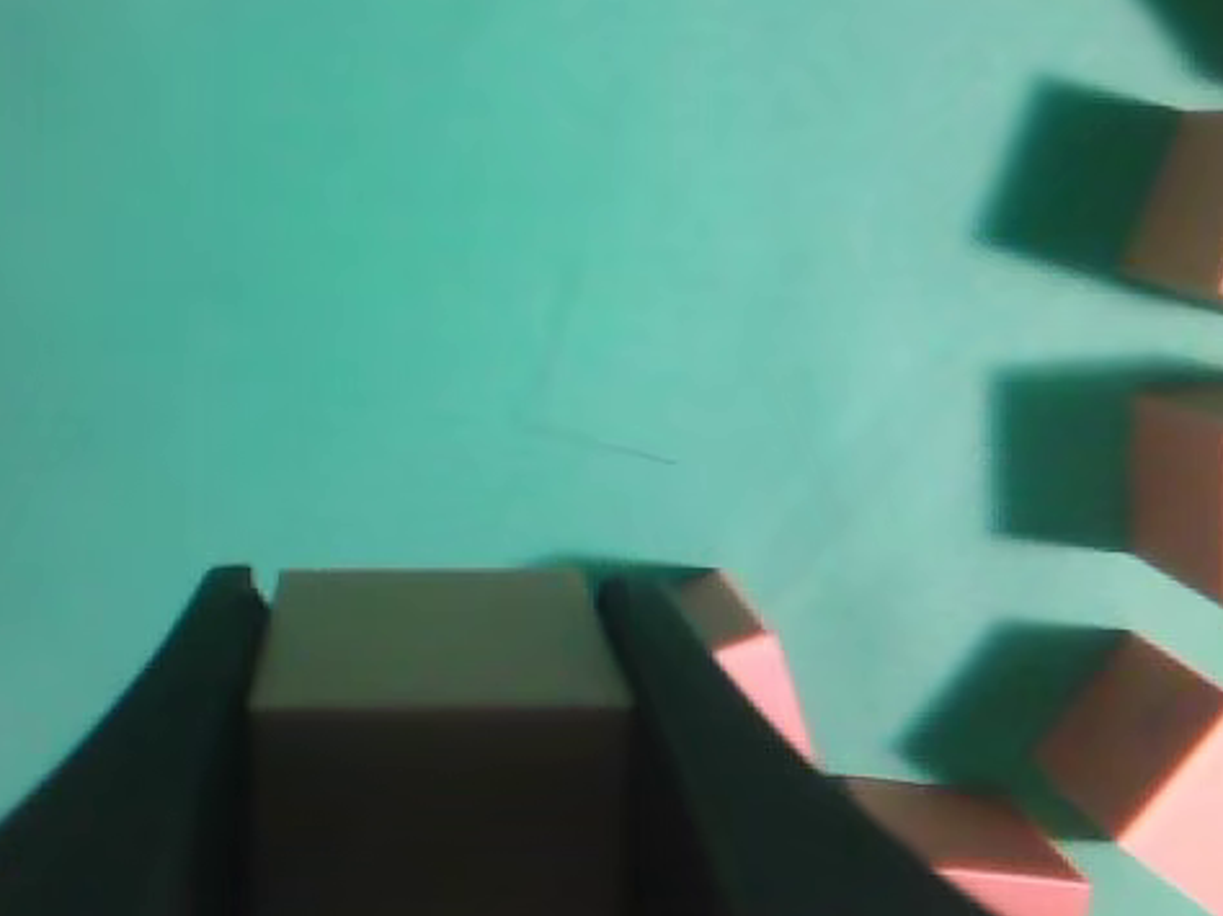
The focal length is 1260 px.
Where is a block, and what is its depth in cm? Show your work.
Position in the image: (442, 716)
Opposite edges: (251, 765), (628, 765)
Apparent span = 628 - 251 = 377 px
Physical span: about 2.7 cm
Depth = focal length * physical span / apparent span = 1260 * 2.7 / 377 = 9.0 cm
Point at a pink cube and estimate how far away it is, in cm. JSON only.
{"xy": [976, 842], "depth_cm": 21.6}
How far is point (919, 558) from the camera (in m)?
0.227
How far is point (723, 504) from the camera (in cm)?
22.6
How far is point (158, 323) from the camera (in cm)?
22.1
